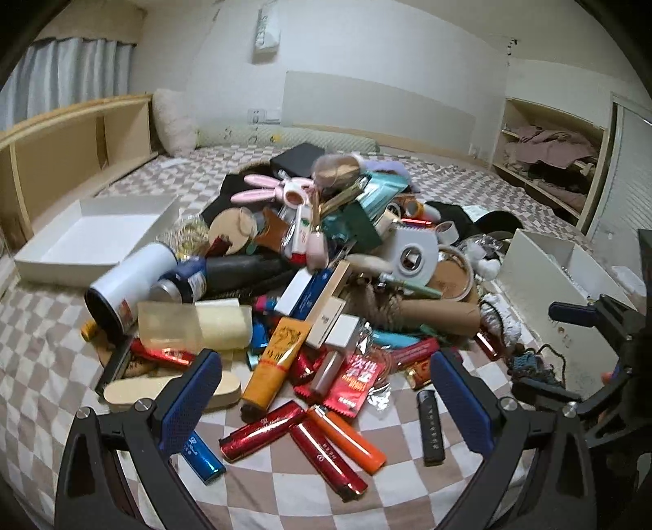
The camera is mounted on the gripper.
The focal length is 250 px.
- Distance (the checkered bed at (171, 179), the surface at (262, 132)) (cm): 59
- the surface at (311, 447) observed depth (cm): 17
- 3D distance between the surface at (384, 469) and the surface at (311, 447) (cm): 6
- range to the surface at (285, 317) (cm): 26
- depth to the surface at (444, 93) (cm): 101
